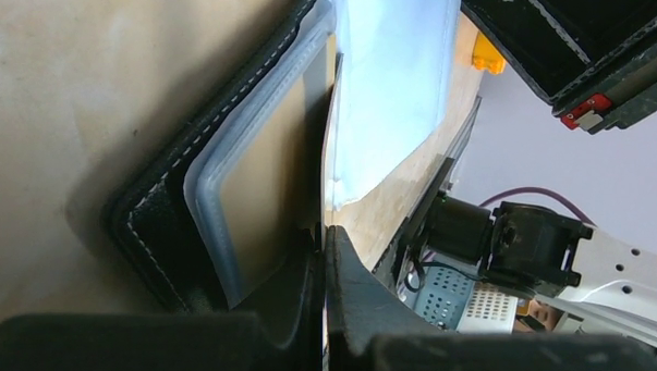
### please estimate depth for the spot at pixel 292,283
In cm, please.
9.6 cm

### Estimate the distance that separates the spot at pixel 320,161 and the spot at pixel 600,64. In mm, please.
126 mm

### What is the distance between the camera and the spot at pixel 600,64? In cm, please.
18.6 cm

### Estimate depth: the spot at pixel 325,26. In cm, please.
12.1 cm

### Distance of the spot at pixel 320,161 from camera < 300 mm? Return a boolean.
true

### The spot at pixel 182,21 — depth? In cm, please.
8.1 cm

